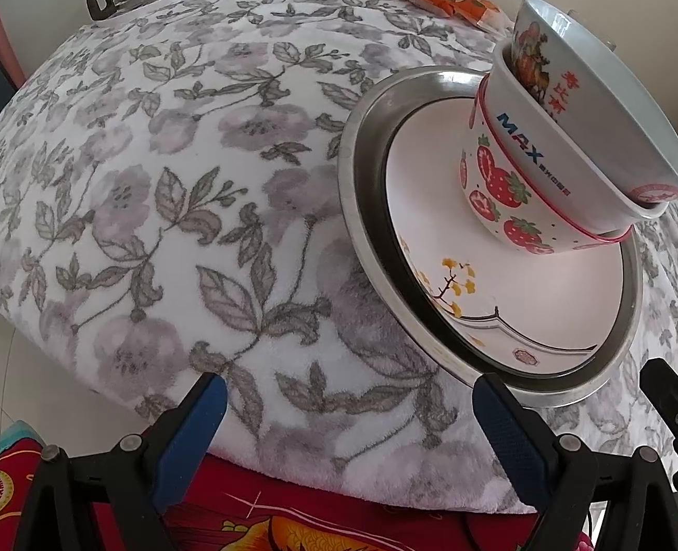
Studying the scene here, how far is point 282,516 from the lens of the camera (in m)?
0.144

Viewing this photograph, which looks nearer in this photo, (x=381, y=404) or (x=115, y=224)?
(x=381, y=404)

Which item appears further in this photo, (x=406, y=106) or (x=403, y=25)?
(x=403, y=25)

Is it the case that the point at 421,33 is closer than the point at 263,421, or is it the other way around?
the point at 263,421

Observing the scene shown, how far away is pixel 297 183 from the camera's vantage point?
220mm

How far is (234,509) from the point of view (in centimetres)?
14.3

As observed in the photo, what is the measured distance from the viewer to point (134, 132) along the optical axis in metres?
0.231

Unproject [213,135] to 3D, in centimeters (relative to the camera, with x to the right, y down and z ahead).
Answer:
(-10.4, -11.6, 23.1)

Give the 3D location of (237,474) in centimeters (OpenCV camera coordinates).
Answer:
(-6.1, 11.5, 15.4)

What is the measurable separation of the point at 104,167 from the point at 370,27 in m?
0.330

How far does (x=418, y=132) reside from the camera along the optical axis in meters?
0.168

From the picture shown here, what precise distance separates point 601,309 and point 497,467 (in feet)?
0.405

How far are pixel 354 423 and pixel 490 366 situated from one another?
3.36 inches

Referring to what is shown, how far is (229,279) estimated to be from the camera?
0.637ft

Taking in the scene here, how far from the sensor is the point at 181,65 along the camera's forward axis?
0.263m

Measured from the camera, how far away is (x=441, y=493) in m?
0.157

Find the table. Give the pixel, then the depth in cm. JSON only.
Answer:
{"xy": [151, 149], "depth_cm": 22.5}

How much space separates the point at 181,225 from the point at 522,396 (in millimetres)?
230
